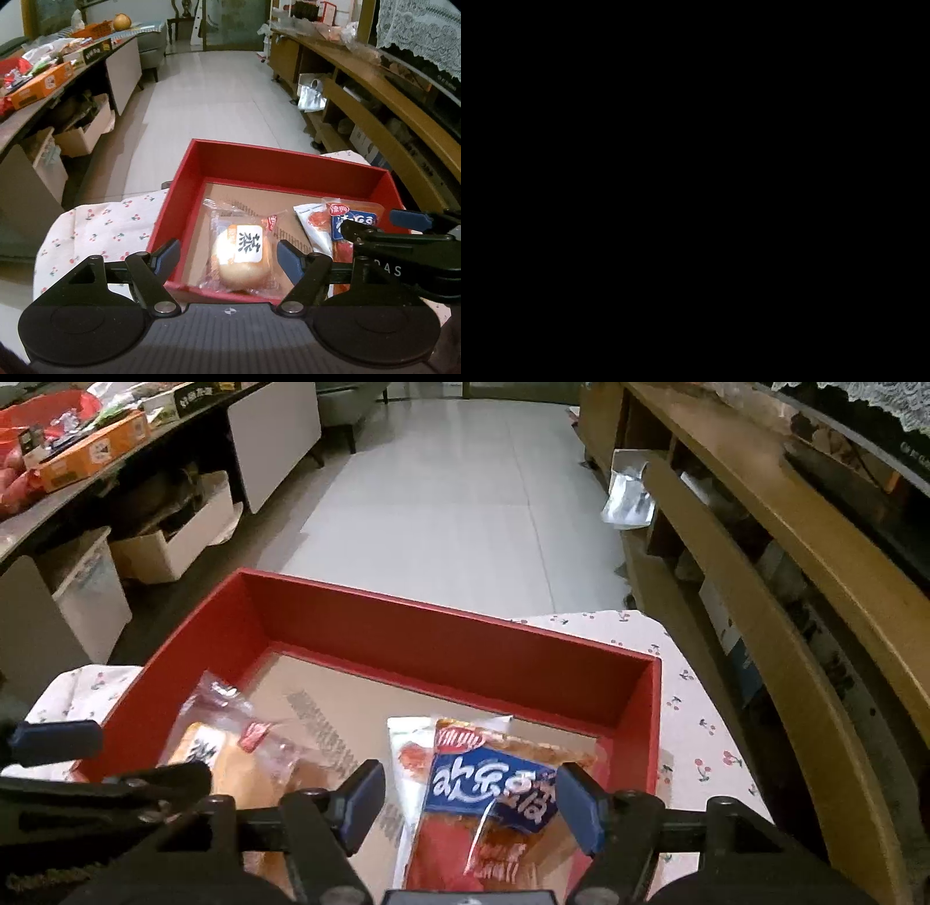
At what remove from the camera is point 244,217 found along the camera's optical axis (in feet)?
0.639

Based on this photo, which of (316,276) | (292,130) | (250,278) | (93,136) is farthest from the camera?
(292,130)

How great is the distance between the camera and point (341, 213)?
226 millimetres

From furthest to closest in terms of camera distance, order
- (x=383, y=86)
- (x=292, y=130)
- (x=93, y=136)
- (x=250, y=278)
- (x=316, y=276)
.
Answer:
(x=292, y=130) > (x=93, y=136) > (x=383, y=86) > (x=250, y=278) > (x=316, y=276)

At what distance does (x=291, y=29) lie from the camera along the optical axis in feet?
2.693

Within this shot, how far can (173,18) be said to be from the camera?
2355 mm

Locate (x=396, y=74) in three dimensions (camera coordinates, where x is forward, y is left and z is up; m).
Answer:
(0.556, -0.652, 0.466)

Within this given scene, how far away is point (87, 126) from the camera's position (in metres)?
0.567

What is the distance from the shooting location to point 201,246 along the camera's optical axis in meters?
0.248

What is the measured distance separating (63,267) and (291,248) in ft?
0.873

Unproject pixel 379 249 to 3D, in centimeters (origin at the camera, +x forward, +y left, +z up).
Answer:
(10.0, -8.7, -3.2)

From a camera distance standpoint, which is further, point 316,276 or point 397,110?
point 397,110

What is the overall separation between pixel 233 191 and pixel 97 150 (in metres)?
0.563

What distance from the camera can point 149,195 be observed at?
29.1 cm

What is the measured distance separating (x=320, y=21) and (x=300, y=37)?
304 millimetres

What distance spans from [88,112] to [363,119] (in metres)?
0.860

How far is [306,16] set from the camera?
0.906 meters

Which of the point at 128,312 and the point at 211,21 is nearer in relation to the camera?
the point at 128,312

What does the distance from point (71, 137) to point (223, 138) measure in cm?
57.6

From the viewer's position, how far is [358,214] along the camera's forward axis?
218 millimetres

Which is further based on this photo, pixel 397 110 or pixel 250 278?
pixel 397 110

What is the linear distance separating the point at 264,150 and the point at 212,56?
1989mm

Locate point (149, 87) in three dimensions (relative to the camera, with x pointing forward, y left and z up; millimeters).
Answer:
(1249, 539, 719)
